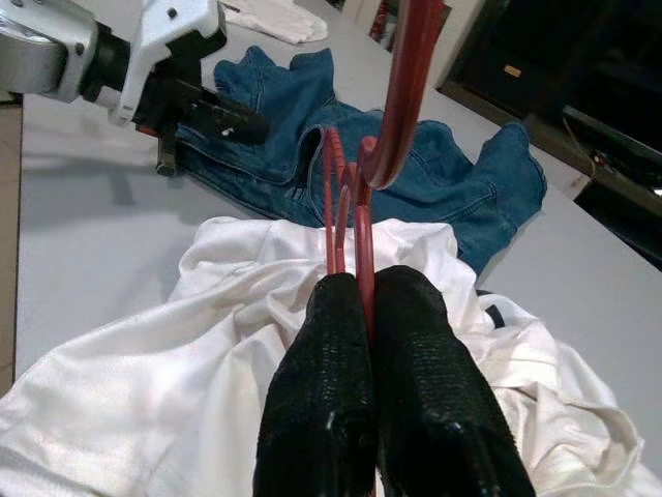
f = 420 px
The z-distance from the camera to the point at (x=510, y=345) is 25 cm.
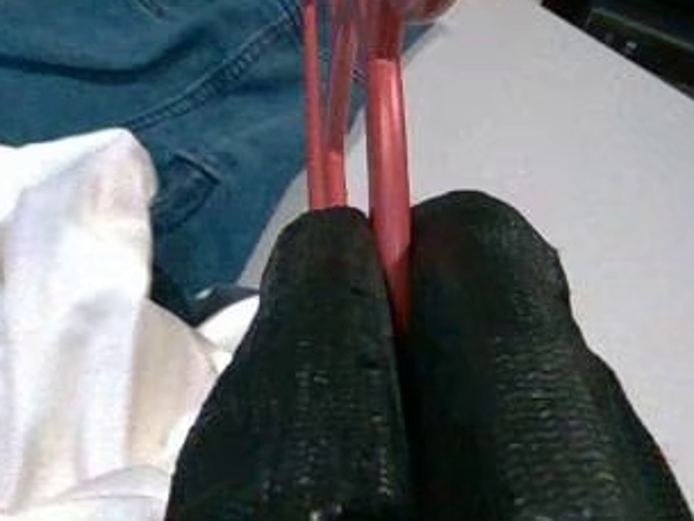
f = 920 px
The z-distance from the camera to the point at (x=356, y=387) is 7 cm.
